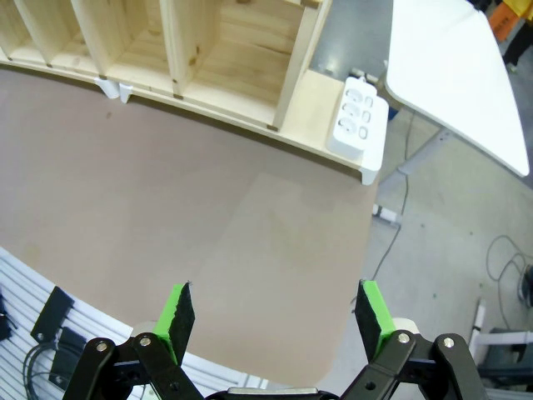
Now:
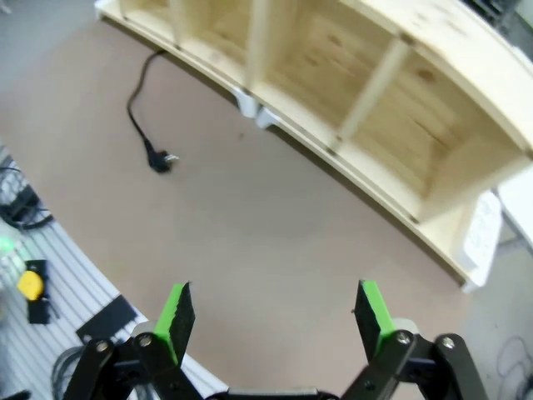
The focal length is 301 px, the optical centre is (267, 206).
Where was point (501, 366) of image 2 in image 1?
[492, 269]
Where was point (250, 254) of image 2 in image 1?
[132, 206]
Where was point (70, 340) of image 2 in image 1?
[29, 344]
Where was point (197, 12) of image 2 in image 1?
[54, 31]
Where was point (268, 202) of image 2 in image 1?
[139, 158]
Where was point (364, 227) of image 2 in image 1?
[233, 152]
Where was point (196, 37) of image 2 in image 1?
[60, 51]
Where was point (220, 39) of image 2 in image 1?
[79, 46]
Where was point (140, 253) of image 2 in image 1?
[48, 235]
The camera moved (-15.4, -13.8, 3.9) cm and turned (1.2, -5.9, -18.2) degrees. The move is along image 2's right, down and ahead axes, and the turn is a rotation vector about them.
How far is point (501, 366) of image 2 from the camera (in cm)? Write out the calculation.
Same point in image 1: (492, 269)
Lens distortion: too large to triangulate
Depth ≈ 139.2 cm
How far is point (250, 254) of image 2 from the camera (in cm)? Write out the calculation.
Same point in image 1: (132, 206)
Lens distortion: too large to triangulate
Depth ≈ 49.8 cm
